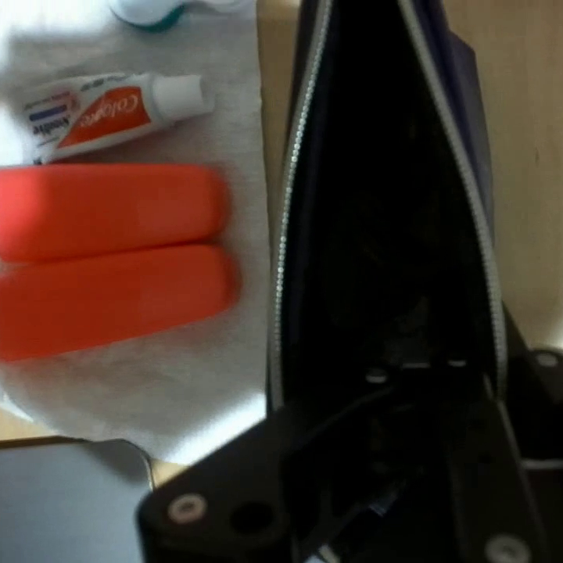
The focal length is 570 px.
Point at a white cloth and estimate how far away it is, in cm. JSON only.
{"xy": [162, 389], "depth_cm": 27.6}
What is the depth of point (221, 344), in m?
0.272
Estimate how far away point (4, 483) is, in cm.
28.7
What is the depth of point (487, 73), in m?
0.250
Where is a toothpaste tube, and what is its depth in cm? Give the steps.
Location: (85, 112)
Edge pixels: (106, 75), (124, 141)
Span in the image = sqrt((124 - 106)^2 + (141 - 75)^2) = 68 px
Physical span: about 3.0 cm
Distance = focal length * physical span / span in the image = 570 * 3.0 / 68 = 25.1 cm
